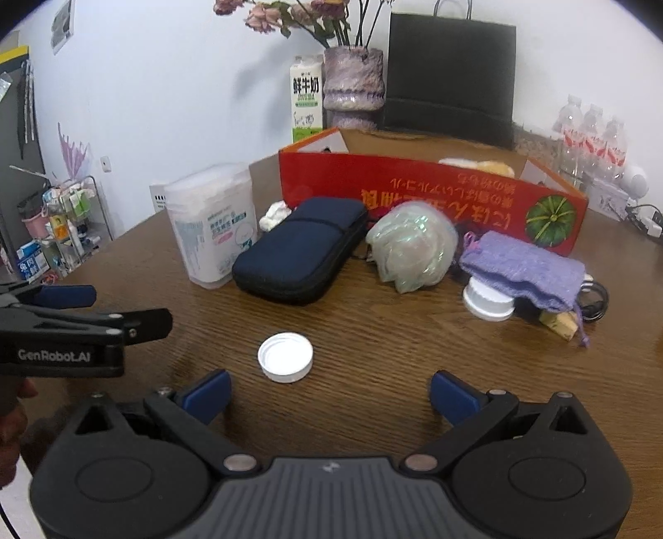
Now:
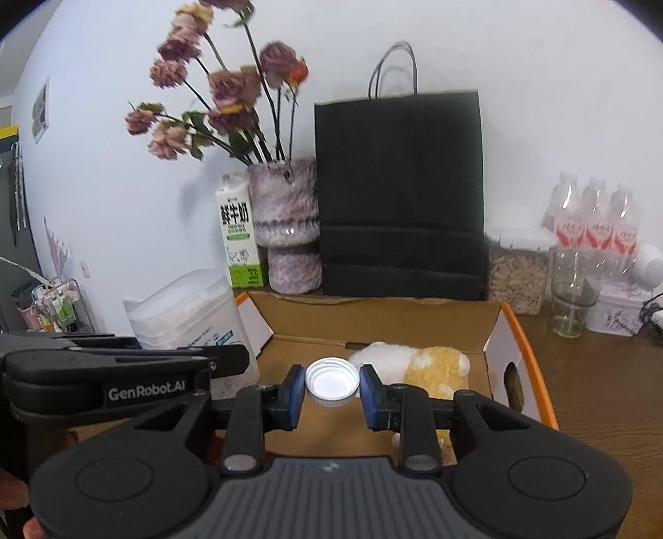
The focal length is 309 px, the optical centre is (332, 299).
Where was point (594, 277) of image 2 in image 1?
[590, 171]
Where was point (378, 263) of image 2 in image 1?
[430, 129]
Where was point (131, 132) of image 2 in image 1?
[217, 11]
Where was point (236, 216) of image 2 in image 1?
[307, 87]
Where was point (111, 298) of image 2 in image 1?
[134, 187]
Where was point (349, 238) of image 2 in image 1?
[409, 108]
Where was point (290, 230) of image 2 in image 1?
[361, 98]
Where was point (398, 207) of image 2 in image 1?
[450, 91]
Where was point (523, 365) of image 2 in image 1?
[548, 178]
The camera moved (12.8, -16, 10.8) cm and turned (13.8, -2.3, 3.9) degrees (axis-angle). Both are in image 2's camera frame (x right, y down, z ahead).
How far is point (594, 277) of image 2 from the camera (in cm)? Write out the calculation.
Same point in image 1: (590, 171)
Lens distortion: too large to triangulate
Estimated depth ≈ 34.7 cm
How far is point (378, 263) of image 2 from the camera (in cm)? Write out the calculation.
Same point in image 1: (430, 129)
Lens distortion: too large to triangulate
Estimated depth ≈ 47.3 cm
